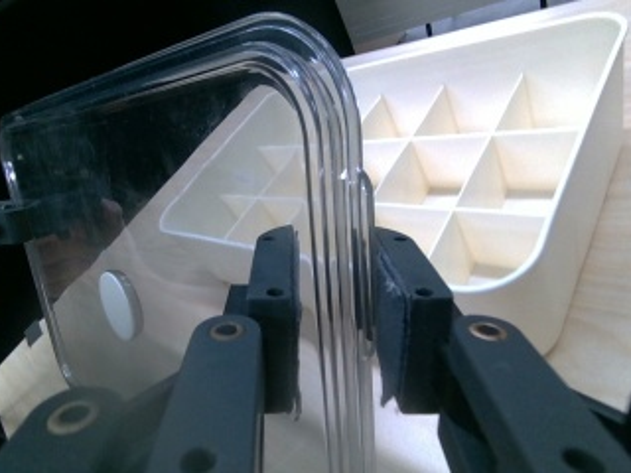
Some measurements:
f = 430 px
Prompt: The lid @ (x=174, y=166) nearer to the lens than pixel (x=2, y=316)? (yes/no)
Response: yes

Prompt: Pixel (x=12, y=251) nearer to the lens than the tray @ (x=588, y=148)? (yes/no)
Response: no

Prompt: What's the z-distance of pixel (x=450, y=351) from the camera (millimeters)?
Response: Somewhere near 72 mm.

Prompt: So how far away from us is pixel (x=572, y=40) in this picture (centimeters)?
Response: 26.1 cm.

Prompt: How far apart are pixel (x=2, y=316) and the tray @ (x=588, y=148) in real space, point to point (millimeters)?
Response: I'd say 1455 mm.

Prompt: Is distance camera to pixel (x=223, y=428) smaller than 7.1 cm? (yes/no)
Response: yes

